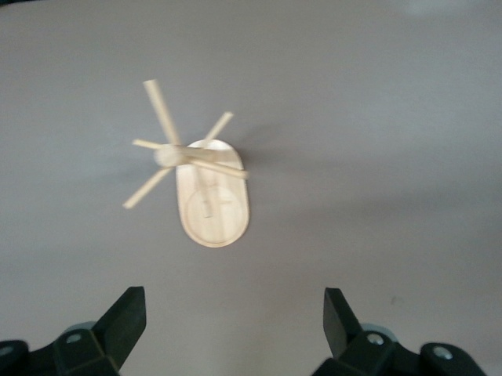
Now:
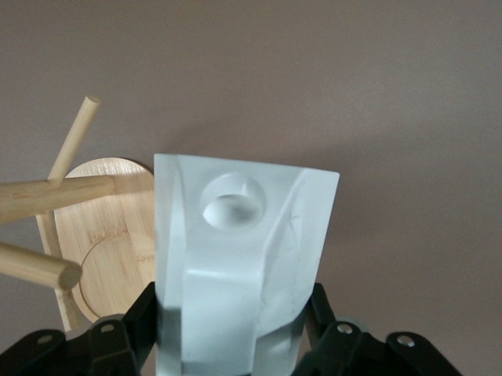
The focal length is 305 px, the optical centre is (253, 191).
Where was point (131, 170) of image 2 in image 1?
[224, 148]
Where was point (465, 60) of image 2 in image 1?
[450, 95]
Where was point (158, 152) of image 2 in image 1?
[240, 139]
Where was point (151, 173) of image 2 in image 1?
[236, 151]
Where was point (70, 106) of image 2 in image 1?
[192, 106]
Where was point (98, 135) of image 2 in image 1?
[206, 125]
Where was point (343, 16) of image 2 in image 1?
[366, 61]
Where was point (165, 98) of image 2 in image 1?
[247, 106]
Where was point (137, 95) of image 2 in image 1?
[231, 103]
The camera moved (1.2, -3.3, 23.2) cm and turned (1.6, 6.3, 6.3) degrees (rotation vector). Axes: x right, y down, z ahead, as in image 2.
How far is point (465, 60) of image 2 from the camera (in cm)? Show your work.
Same point in image 1: (450, 95)
Lens distortion: small
With the camera's turn undone = (450, 95) rotated by (-1.6, -6.3, -6.3) degrees = (394, 92)
Shift in x = 394 - 465 = -71 px
Pixels from centre = 394 - 253 = 141 px
Depth = (focal length * move right - pixels from centre * move ahead) / shift = (305 * 1.2 - 141 * 23.2) / (-71) = (366 - 3271.2) / (-71) = -2905.2 / (-71) = 40.9 cm
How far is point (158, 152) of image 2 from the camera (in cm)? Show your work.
Same point in image 1: (240, 139)
Lens distortion: small
With the camera's turn undone = (240, 139) rotated by (-1.6, -6.3, -6.3) degrees = (201, 151)
Shift in x = 201 - 158 = 43 px
Pixels from centre = 201 - 253 = -52 px
Depth = (focal length * move right - pixels from centre * move ahead) / shift = (305 * 1.2 - (-52) * 23.2) / 43 = (366 - (-1206.4)) / 43 = 1572.4 / 43 = 36.6 cm
